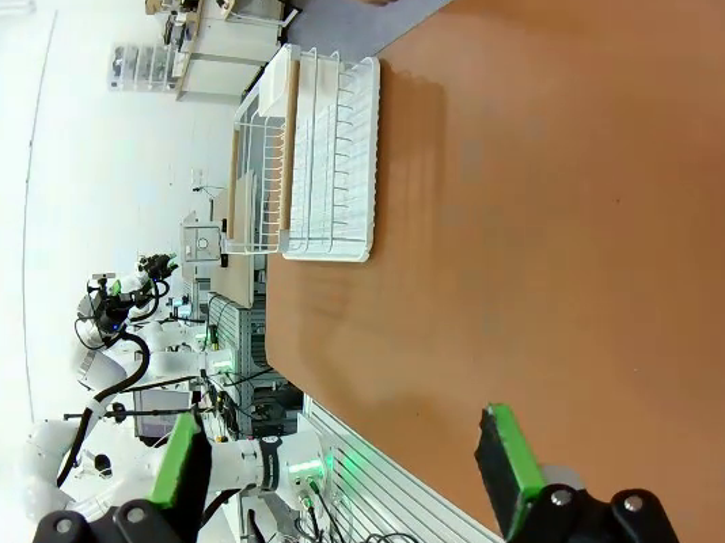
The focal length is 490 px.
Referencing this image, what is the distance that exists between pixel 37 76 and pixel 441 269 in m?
5.805

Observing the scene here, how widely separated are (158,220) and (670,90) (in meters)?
5.501

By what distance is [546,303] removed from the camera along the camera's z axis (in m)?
0.414

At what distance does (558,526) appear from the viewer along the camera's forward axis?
8.7 centimetres

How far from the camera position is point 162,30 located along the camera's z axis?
198.86 inches

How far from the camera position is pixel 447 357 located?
543 mm

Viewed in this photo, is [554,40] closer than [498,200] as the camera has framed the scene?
Yes

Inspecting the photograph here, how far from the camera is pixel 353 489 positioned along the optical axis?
94.9 centimetres

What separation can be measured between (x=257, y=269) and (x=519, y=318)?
5.708 ft

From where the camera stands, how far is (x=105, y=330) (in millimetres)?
1078

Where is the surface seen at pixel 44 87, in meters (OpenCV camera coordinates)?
(-3.548, -2.130, 4.449)

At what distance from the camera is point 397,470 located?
30.82 inches

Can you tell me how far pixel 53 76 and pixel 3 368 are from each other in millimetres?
3313

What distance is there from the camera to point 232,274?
2.369 metres

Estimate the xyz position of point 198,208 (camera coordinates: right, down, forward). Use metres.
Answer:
(-1.861, -0.735, 5.386)

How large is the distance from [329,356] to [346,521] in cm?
41.1

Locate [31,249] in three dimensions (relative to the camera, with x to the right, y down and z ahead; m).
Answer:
(-3.577, -0.293, 4.498)

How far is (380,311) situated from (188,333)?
2.413 meters

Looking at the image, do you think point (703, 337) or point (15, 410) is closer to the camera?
point (703, 337)

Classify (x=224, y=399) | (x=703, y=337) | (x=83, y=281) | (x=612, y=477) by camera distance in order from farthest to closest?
(x=83, y=281) > (x=224, y=399) > (x=612, y=477) > (x=703, y=337)

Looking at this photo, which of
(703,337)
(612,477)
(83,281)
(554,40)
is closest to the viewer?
(703,337)

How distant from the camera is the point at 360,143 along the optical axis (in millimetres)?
717

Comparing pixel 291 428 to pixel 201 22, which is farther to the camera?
pixel 201 22
